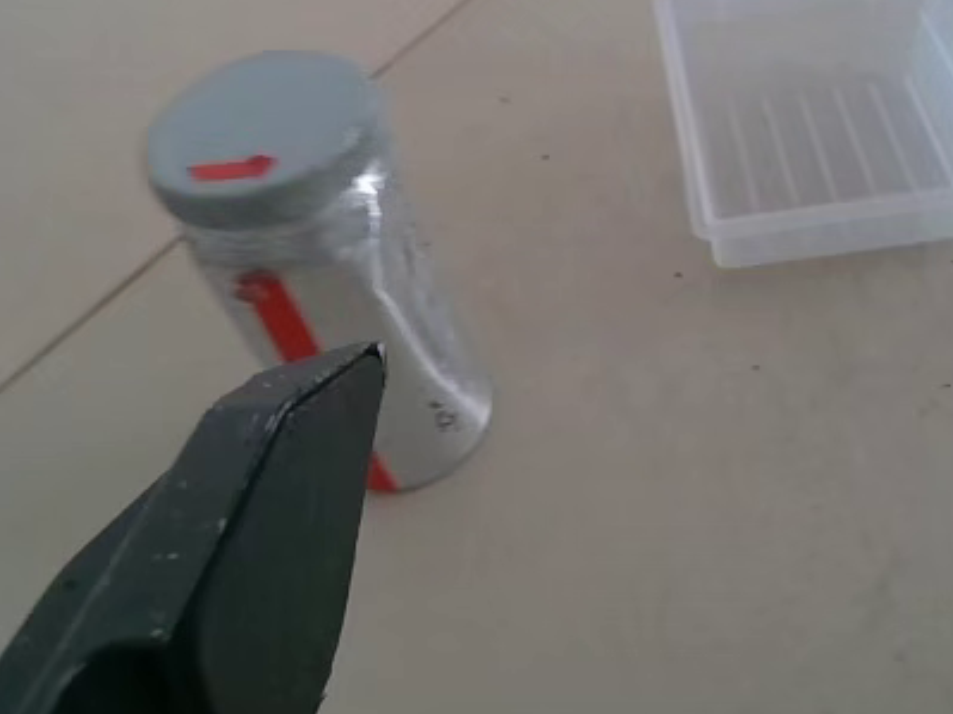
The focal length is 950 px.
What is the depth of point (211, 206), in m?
0.186
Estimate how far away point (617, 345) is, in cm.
26.6
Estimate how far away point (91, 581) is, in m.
0.062
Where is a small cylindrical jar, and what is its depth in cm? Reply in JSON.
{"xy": [268, 156], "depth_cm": 18.6}
